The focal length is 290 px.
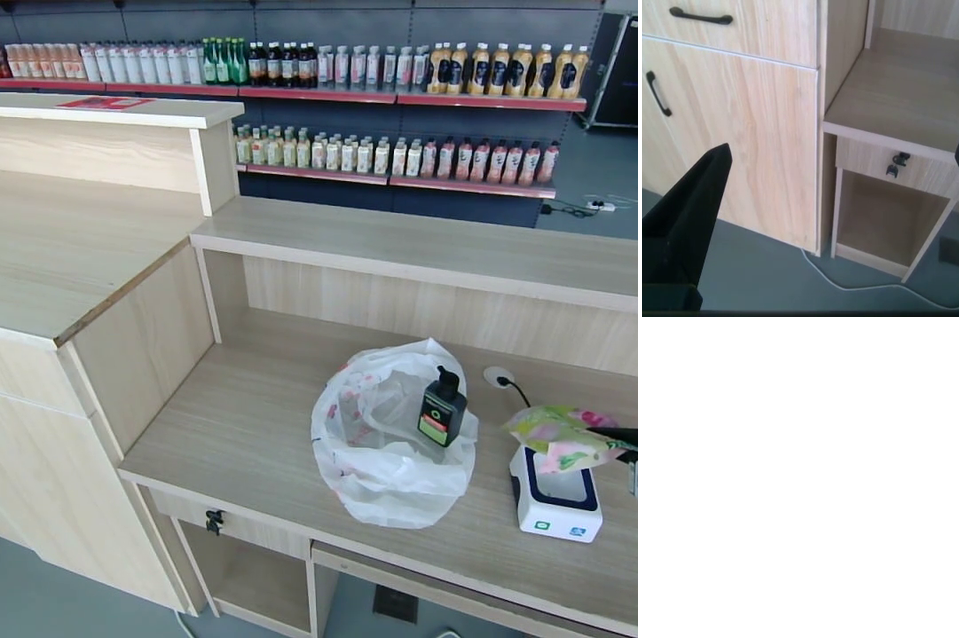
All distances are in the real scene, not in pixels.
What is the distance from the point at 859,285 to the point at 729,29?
893 mm

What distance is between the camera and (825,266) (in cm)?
104.6

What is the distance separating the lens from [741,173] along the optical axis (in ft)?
2.69

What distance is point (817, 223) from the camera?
0.87m

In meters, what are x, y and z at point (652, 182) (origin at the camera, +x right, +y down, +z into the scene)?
(-0.550, 0.092, 1.109)

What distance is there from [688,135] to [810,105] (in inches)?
15.34

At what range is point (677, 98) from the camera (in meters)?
0.69

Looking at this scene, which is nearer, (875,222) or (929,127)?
(929,127)

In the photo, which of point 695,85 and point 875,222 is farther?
point 875,222

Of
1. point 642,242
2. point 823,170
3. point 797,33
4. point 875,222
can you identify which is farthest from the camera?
point 875,222

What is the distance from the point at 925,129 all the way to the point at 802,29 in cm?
29.8

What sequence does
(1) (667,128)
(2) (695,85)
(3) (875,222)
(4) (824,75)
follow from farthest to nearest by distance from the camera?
(3) (875,222), (1) (667,128), (2) (695,85), (4) (824,75)

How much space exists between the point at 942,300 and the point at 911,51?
0.82 meters

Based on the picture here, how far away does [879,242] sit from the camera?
38.70 inches

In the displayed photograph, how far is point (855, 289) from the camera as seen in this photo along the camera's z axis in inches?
39.18

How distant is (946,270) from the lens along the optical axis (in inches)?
40.00

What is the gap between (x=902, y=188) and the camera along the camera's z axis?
110.8cm

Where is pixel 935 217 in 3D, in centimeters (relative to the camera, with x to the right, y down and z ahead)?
(35.1, 15.5, 73.4)

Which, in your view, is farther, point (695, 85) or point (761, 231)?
point (761, 231)

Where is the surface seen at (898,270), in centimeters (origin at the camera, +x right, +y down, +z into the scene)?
(33.8, 38.7, 97.5)

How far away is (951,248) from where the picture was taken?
1.06 meters

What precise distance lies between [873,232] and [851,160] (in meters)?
0.47

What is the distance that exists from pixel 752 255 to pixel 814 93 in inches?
29.59
